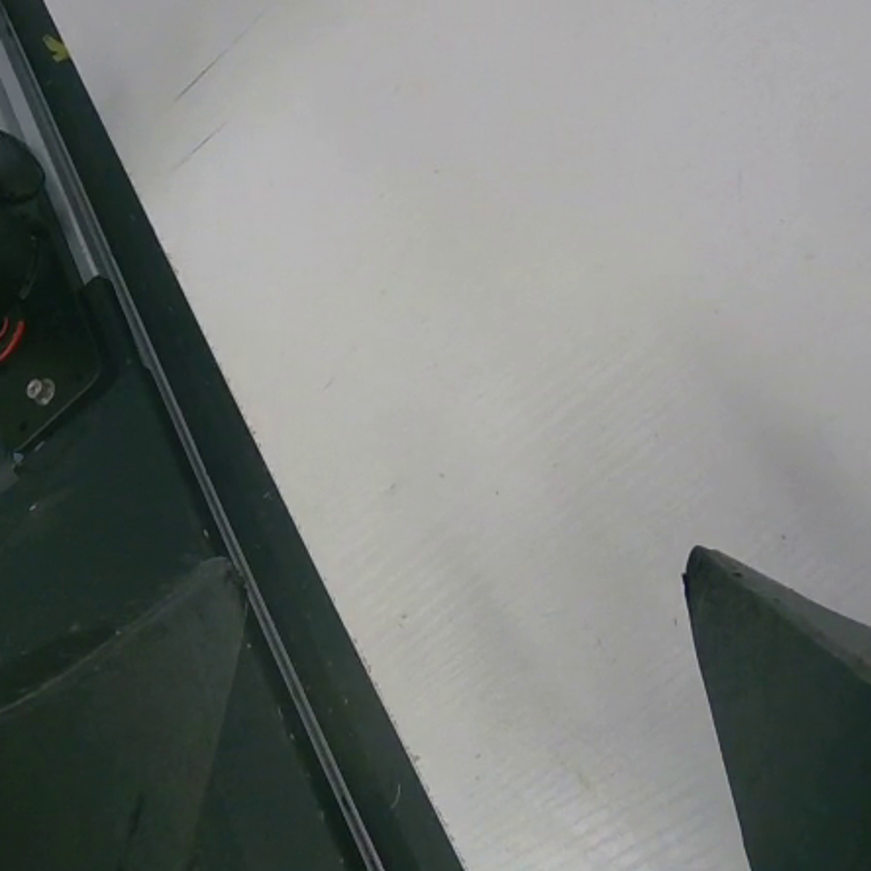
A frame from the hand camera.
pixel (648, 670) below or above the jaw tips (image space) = below
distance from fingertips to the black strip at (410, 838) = 6 in
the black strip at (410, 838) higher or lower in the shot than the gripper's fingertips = lower
